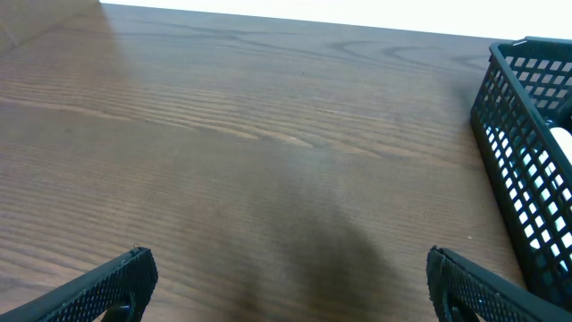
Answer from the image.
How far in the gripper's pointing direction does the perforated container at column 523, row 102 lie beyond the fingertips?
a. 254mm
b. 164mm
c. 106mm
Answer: b. 164mm
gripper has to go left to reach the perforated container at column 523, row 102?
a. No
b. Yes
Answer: a. No
